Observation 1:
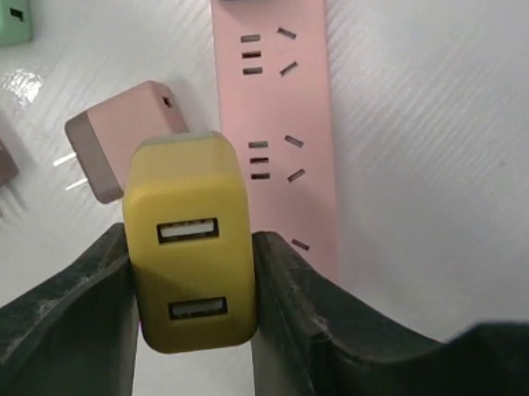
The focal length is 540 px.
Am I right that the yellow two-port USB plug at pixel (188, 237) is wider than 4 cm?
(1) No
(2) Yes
(1) No
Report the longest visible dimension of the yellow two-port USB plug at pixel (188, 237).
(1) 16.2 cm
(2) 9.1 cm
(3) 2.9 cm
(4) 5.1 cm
(4) 5.1 cm
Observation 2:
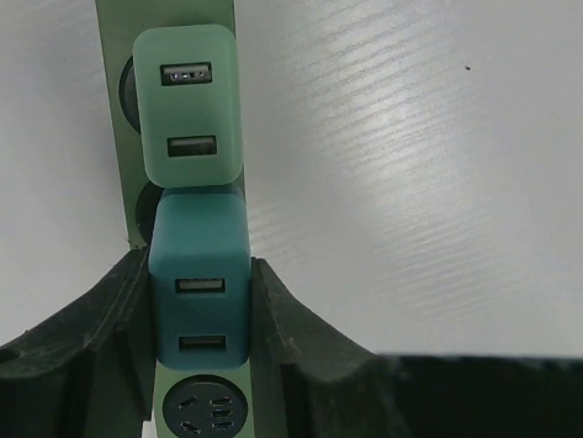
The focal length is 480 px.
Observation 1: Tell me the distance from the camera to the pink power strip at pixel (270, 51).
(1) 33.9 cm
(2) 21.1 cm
(2) 21.1 cm
